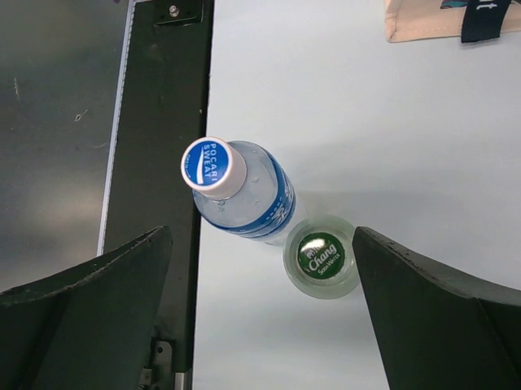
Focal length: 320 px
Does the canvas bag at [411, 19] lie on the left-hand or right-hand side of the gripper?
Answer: I'd say right.
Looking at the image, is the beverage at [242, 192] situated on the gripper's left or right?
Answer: Confirmed: left.
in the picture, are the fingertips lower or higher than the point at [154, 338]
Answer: The fingertips are higher in the picture.
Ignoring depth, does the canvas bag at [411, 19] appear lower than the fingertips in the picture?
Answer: No.
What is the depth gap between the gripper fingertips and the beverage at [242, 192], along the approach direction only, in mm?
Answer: 38 millimetres in the pointing direction.
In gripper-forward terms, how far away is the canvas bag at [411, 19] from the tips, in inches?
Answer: 11.9 inches from the fingertips.
